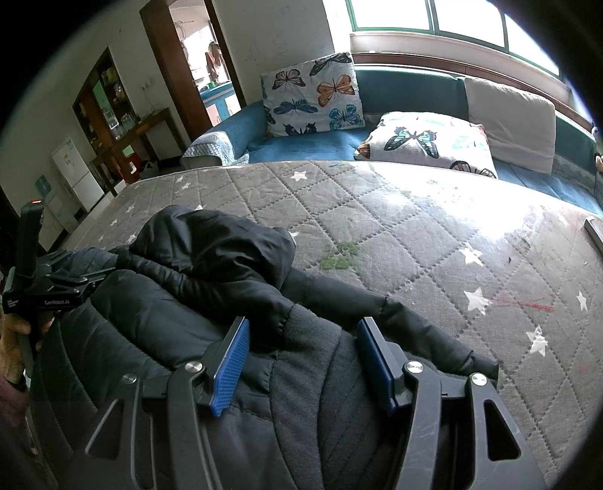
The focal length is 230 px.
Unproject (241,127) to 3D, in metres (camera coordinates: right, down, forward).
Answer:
(-0.351, -0.729, 1.083)

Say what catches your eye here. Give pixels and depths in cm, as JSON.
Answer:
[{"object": "jacket", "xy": [181, 286], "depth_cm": 15.4}, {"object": "green stain", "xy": [337, 258], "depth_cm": 17.4}]

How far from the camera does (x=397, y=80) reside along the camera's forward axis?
89.7 centimetres

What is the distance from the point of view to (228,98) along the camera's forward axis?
7.713 feet

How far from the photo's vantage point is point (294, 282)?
15.1 cm

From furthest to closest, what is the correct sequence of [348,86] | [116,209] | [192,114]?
1. [192,114]
2. [348,86]
3. [116,209]

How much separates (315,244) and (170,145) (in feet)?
8.822

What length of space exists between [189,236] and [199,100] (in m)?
2.428

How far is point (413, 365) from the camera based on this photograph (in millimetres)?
73

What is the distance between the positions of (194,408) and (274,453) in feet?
0.169

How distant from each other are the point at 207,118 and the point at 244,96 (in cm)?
79.7

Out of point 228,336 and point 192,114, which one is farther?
point 192,114

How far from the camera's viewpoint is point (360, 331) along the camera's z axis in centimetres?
10.6

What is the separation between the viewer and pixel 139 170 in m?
1.984

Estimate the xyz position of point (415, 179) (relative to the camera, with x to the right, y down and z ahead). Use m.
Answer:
(0.121, -0.088, 0.221)

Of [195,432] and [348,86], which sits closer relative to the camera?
[195,432]

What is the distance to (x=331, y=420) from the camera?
0.085 meters

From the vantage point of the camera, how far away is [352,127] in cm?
112.9
